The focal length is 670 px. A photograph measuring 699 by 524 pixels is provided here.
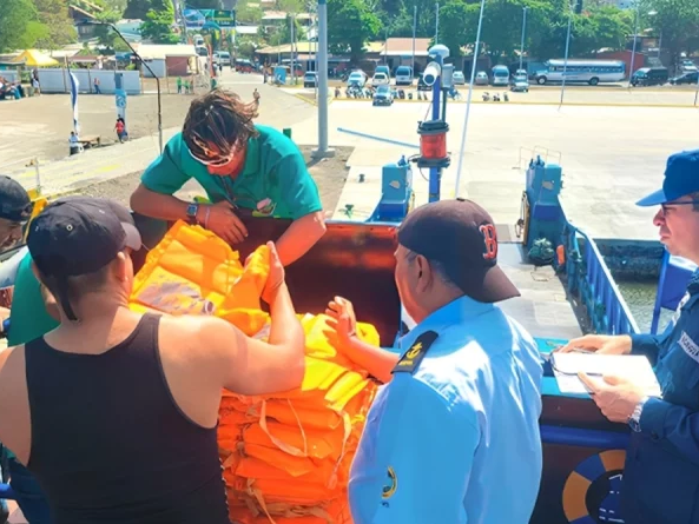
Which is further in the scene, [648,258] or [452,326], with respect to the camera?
[648,258]

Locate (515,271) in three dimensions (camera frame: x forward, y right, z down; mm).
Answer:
(10744, 2617, 150)

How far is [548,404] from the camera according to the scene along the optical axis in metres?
2.43

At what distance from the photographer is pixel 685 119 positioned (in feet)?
116

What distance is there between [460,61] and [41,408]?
70426mm

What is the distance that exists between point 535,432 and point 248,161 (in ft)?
6.56

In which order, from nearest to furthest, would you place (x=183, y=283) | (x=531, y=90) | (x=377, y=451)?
(x=377, y=451) → (x=183, y=283) → (x=531, y=90)

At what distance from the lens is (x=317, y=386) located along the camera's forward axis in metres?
2.21

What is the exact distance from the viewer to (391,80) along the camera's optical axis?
61062 millimetres

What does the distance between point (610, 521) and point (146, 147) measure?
25.4m

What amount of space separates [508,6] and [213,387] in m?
68.9

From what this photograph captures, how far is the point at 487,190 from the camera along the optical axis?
18.8 metres

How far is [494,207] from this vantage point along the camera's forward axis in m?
16.7

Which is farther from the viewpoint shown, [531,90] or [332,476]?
[531,90]

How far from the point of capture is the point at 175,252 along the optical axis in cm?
265

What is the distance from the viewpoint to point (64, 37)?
7127 centimetres

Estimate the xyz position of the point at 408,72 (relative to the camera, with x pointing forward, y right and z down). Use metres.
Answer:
(56.38, 4.90, -15.92)

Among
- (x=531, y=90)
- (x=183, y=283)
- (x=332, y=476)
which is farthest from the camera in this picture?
(x=531, y=90)

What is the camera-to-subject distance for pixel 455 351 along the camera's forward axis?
1632mm

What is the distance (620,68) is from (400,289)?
208 ft

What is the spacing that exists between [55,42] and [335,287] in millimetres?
77384

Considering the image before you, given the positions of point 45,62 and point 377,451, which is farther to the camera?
point 45,62

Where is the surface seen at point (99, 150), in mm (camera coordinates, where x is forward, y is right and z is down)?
(25377, -9736, -4366)
